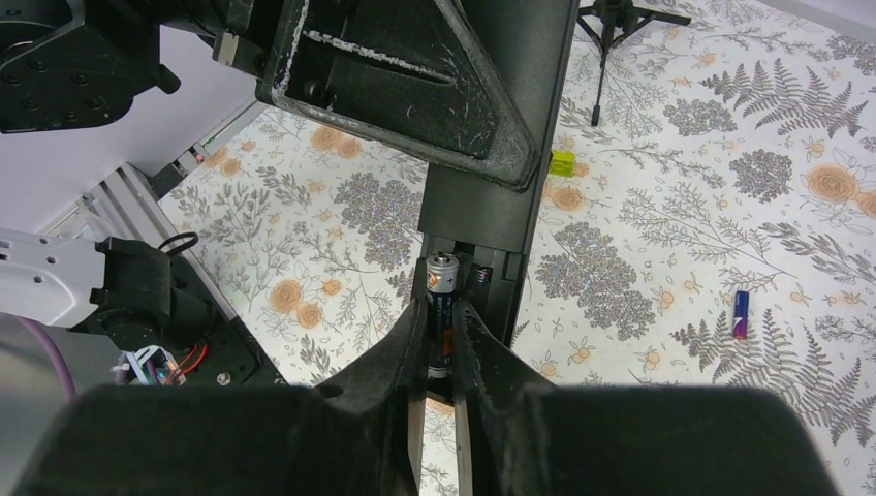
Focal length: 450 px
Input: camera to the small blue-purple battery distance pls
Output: 39.9 centimeters
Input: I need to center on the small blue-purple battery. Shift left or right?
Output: right
